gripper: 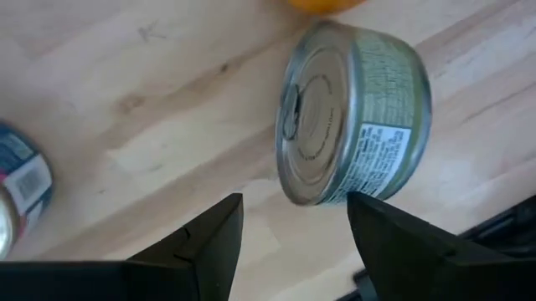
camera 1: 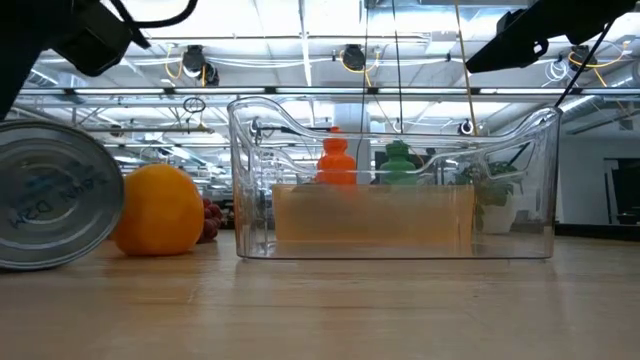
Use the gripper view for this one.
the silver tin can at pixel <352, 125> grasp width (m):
0.08
